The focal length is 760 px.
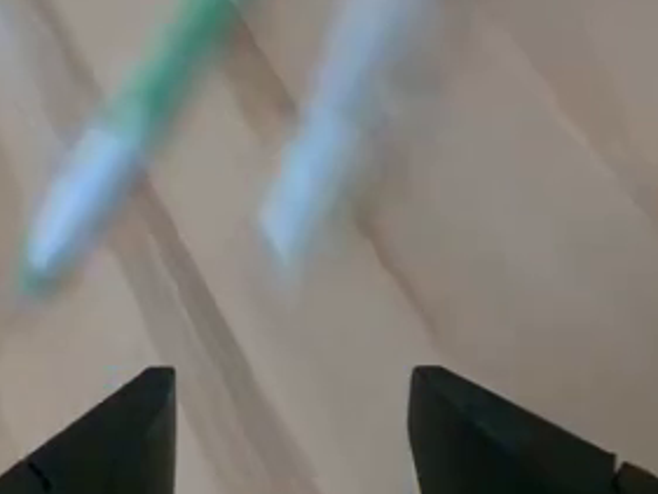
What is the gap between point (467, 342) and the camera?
16.7 centimetres

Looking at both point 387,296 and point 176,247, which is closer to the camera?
point 387,296

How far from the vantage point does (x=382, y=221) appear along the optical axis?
0.18 metres

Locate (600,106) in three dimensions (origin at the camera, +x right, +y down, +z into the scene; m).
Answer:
(0.052, -0.027, 0.156)

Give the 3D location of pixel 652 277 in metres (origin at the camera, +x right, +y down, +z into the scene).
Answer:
(0.060, 0.006, 0.151)

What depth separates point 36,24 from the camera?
0.23 m

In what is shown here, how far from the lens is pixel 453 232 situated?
0.17 metres

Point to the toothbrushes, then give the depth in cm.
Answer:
[167,52], 20.0 cm

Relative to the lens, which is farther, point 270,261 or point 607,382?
point 270,261

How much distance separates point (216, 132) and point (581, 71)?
0.09 meters

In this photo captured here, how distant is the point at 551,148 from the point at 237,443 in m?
0.10

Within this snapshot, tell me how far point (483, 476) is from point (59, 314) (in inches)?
6.70

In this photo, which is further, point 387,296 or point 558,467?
point 387,296

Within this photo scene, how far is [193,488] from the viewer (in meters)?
0.20

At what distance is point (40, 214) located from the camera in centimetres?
22.8

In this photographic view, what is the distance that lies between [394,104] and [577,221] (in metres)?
0.05

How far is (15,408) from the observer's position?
23.1 centimetres

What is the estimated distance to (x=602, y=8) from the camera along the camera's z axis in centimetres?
15.7
